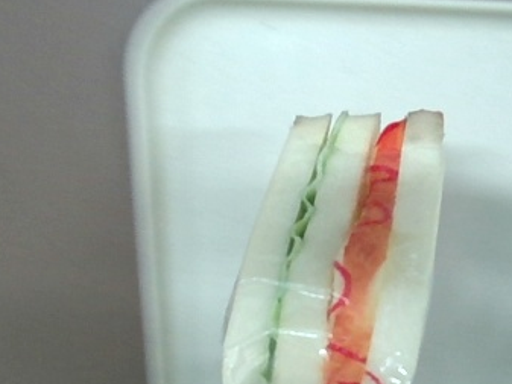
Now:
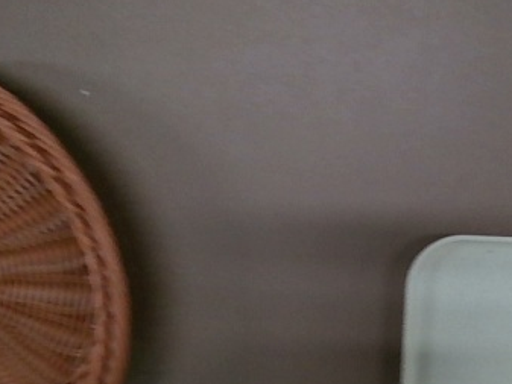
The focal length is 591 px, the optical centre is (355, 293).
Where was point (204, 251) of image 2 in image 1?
out of view
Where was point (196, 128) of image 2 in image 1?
out of view
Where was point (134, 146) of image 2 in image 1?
out of view
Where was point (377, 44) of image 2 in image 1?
out of view
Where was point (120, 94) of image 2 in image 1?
out of view
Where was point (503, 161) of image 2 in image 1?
out of view
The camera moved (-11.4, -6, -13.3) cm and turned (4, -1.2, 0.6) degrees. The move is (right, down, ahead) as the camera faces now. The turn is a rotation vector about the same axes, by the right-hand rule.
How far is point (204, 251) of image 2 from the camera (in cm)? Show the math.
Same point in image 1: out of view, so can't triangulate
Depth by eye ~ 38.5 cm
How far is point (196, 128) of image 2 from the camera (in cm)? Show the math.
Same point in image 1: out of view, so can't triangulate
Depth by eye ~ 36.5 cm
